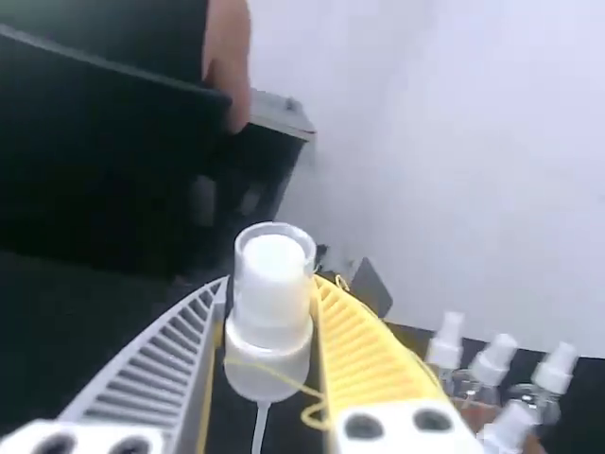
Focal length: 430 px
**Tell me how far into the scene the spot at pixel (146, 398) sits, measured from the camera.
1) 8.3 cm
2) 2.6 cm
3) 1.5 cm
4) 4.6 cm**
1) 8.3 cm

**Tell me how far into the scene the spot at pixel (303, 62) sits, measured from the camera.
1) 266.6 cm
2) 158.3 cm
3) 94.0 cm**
2) 158.3 cm

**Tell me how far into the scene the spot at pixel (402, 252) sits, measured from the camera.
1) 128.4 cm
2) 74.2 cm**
1) 128.4 cm

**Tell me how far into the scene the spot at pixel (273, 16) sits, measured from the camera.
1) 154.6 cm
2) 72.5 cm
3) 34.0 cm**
1) 154.6 cm

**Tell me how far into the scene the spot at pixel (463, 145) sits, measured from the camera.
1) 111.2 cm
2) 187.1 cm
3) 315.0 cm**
1) 111.2 cm

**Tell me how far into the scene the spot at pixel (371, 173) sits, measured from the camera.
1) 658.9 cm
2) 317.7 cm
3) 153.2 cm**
3) 153.2 cm

